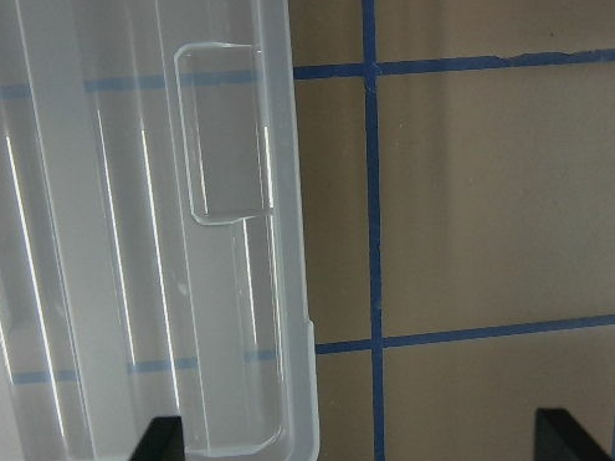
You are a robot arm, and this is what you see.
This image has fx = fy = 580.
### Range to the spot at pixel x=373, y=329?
51.6 centimetres

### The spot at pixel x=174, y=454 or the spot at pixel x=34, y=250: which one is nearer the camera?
the spot at pixel x=174, y=454

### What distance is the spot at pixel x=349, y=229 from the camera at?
48.9 centimetres

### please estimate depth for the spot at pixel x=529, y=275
51.6 centimetres

